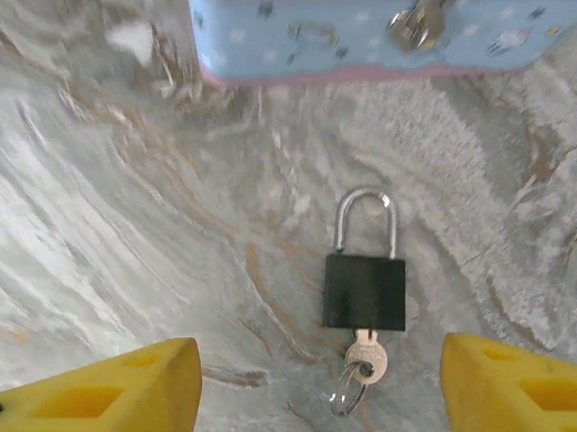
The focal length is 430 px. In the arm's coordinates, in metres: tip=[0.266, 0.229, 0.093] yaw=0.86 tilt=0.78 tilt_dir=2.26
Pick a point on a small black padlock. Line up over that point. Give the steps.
Small black padlock: at (364, 291)
Where the gripper would land: (289, 349)
Gap right in the image ≈ 0.028 m
Gap up in the image ≈ 0.021 m
Image right, in the arm's axes = (cos(yaw), sin(yaw)) = (cos(0.86), sin(0.86)) = (0.652, 0.758)
Image up, in the arm's axes = (-sin(yaw), cos(yaw)) = (-0.758, 0.652)
Move = gap right × image right + gap up × image up = 0.028 × (0.652, 0.758) + 0.021 × (-0.758, 0.652) = (0.002, 0.035) m
Goal = tip + move = (0.266, 0.229) + (0.002, 0.035) = (0.268, 0.264) m
Distance to move = √(0.002² + 0.035²) = 0.035 m
Lined up to begin with (within 0.02 m)? 0.035 ≥ 0.02, so no
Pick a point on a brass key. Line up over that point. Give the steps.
Brass key: at (364, 360)
Where the gripper would land: (289, 349)
Gap right in the image ≈ 0.029 m
Gap up in the image ≈ -0.005 m
Image right, in the arm's axes = (cos(yaw), sin(yaw)) = (cos(0.86), sin(0.86)) = (0.652, 0.758)
Image up, in the arm's axes = (-sin(yaw), cos(yaw)) = (-0.758, 0.652)
Move = gap right × image right + gap up × image up = 0.029 × (0.652, 0.758) + (-0.005) × (-0.758, 0.652) = (0.023, 0.019) m
Goal = tip + move = (0.266, 0.229) + (0.023, 0.019) = (0.289, 0.248) m
Distance to move = √(0.023² + 0.019²) = 0.030 m
Lined up to begin with (within 0.02 m)? 0.030 ≥ 0.02, so no
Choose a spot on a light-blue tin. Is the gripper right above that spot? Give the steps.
Light-blue tin: at (404, 7)
Where the gripper would land: (289, 349)
Gap right in the image ≈ 0.036 m
Gap up in the image ≈ 0.116 m
Image right, in the arm's axes = (cos(yaw), sin(yaw)) = (cos(0.86), sin(0.86)) = (0.652, 0.758)
Image up, in the arm's axes = (-sin(yaw), cos(yaw)) = (-0.758, 0.652)
Move = gap right × image right + gap up × image up = 0.036 × (0.652, 0.758) + 0.116 × (-0.758, 0.652) = (-0.064, 0.103) m
Goal = tip + move = (0.266, 0.229) + (-0.064, 0.103) = (0.202, 0.332) m
Distance to move = √((-0.064)² + 0.103²) = 0.121 m
Lined up (within 0.02 m)? 0.121 ≥ 0.02, so no
